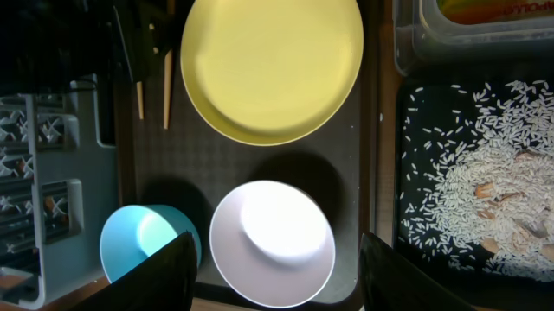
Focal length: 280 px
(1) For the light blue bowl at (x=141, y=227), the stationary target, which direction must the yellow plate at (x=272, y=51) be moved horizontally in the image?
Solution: Left.
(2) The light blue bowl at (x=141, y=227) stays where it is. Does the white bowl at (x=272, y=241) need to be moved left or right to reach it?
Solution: Left.
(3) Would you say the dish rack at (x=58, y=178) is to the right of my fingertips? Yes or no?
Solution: No.
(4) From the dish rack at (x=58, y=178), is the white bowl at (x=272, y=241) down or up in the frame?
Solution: Down.
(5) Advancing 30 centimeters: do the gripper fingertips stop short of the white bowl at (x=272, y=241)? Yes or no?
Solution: No.
